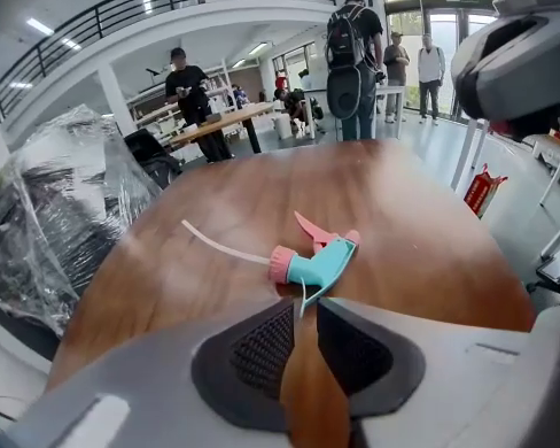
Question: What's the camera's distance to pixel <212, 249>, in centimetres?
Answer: About 21.1 centimetres from the camera.

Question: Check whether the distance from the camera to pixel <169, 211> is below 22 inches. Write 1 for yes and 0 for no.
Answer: 1

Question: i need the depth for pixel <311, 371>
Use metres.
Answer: It's about 0.098 metres away.

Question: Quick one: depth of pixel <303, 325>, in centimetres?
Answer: Roughly 12.4 centimetres.

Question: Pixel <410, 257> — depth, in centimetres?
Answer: Around 13.4 centimetres.

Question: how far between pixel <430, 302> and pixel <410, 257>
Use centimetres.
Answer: ~4.6 centimetres

